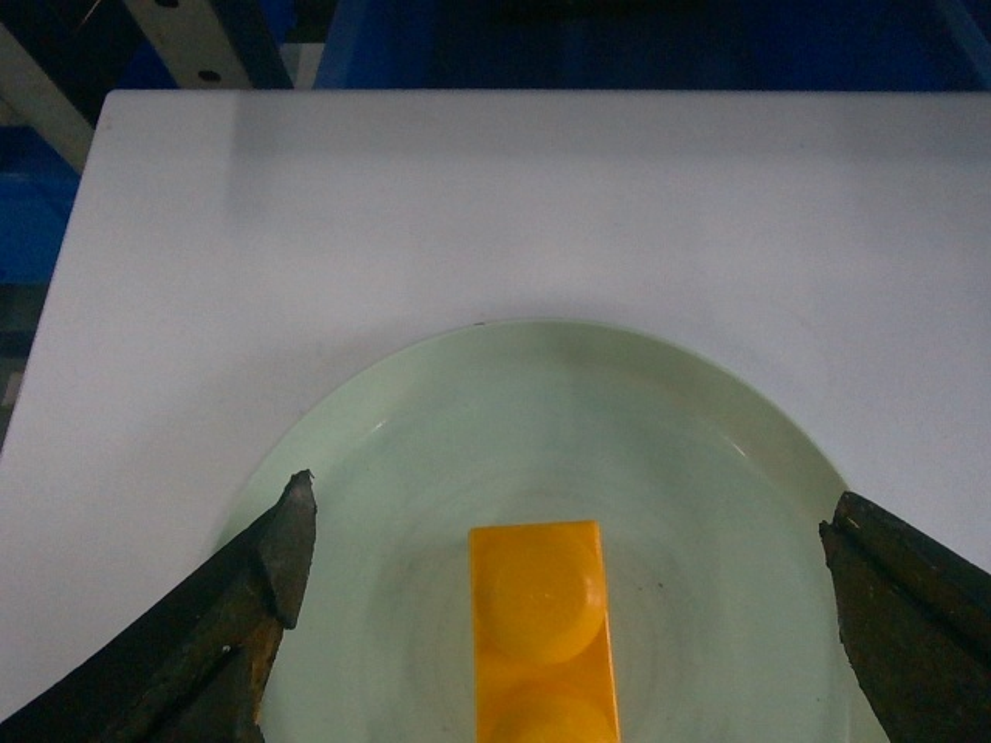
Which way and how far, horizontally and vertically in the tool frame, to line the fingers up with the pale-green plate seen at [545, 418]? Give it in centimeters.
right by 0.3 centimeters, down by 3.2 centimeters
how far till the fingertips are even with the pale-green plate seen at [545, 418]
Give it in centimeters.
7.7 centimeters
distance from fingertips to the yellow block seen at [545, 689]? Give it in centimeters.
5.3 centimeters
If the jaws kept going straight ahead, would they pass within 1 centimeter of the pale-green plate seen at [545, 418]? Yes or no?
no
